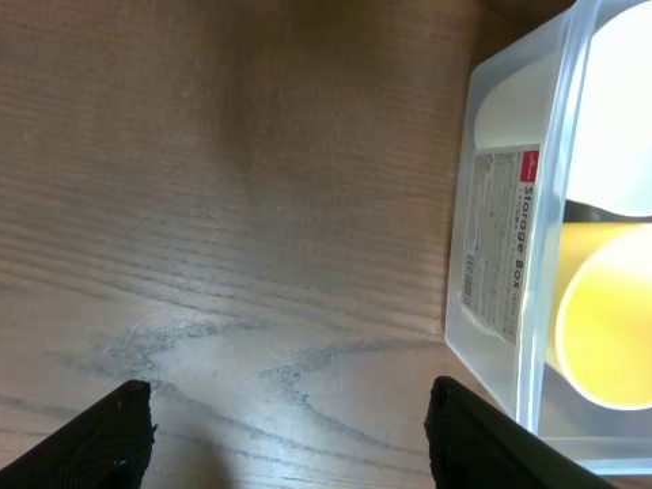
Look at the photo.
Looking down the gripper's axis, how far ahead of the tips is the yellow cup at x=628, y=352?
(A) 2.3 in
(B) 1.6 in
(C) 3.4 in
C
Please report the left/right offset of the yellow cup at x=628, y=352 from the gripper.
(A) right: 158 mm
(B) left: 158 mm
A
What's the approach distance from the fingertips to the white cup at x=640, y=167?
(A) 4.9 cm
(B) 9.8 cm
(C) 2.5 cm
B
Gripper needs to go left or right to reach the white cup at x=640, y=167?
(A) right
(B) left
A
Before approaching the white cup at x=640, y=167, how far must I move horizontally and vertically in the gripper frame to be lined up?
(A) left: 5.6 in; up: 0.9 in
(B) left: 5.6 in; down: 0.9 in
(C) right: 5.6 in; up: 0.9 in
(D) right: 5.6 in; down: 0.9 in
C
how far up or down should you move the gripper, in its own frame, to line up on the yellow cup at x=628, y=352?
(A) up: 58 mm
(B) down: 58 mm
B
